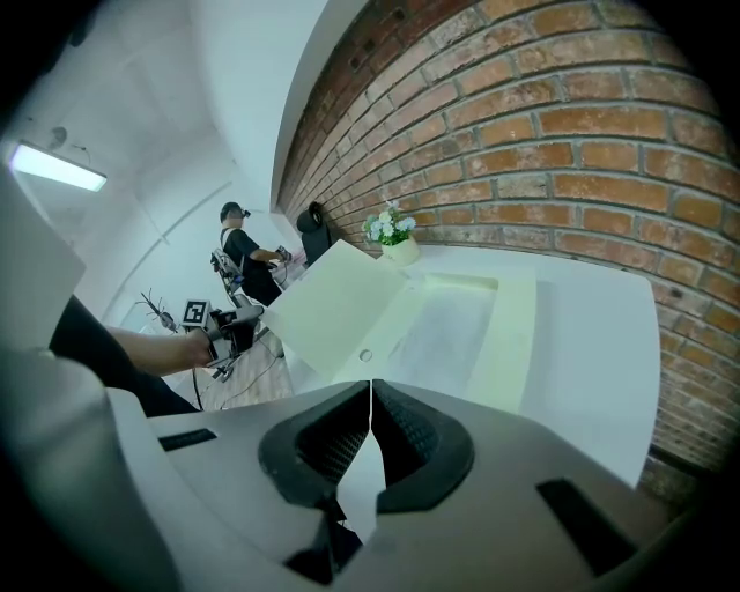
Which one is less deep in the scene, the spot at (258, 227) or the spot at (209, 316)? Looks like the spot at (209, 316).
Let me know the depth of the spot at (265, 365). A rough figure will do. Estimated at 1964 mm.
Judge whether the spot at (293, 223) lies more than 3700 mm away from the camera. True or false? false
